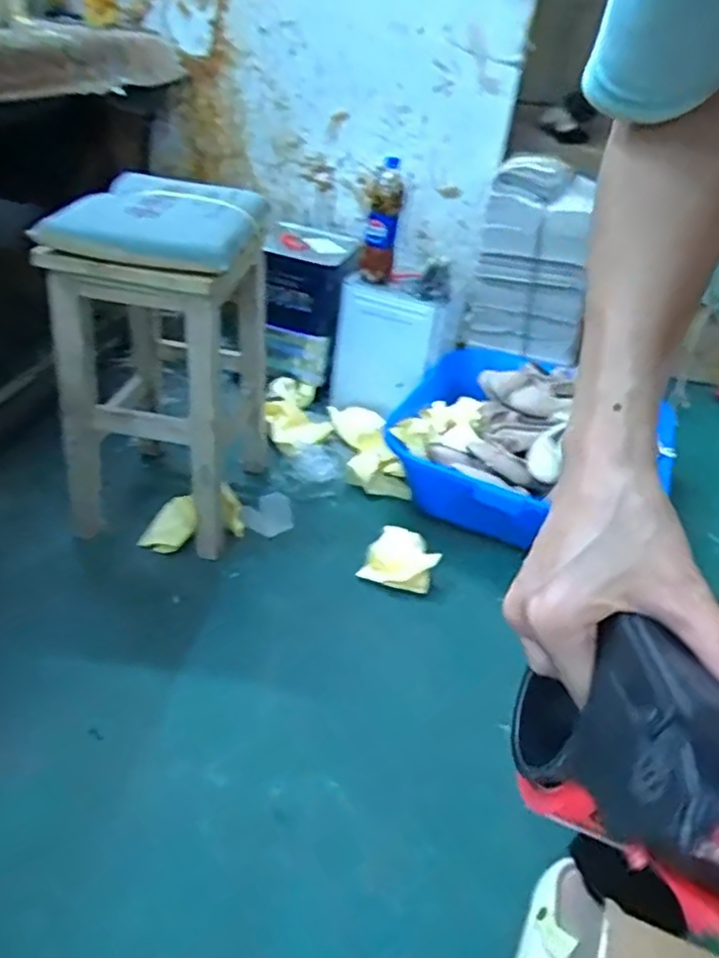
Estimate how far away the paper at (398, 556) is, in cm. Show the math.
Edge pixels: (367, 548), (431, 571)
True span ≈ 11.9 cm
Span in the image = √((431 - 367)² + (571 - 548)²) = 68 px
Focal length ≈ 680 px
Distance from the camera = focal length · true span / span in the image = 680 · 11.9 / 68 = 119.0 cm
